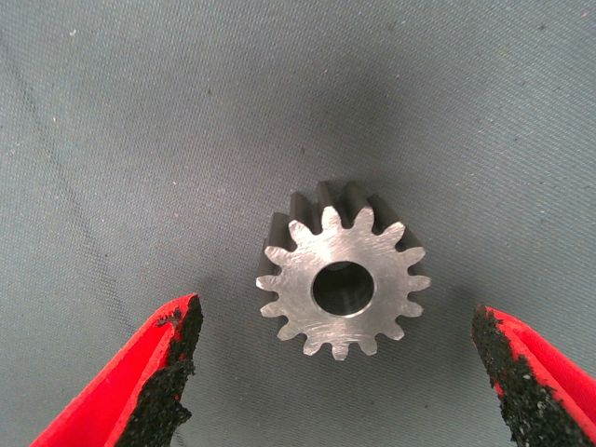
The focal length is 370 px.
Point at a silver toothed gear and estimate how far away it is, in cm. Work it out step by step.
Pixel: (350, 242)
Edge pixels: (263, 250), (412, 291)
Span in pixels = sqrt((412 - 263)^2 + (291 - 250)^2) = 155 px
True span ≈ 3.7 cm
Depth = focal length * true span / span in pixels = 370 * 3.7 / 155 = 8.8 cm
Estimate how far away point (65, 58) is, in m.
0.093
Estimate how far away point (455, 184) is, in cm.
10.6
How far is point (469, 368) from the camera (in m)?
0.130
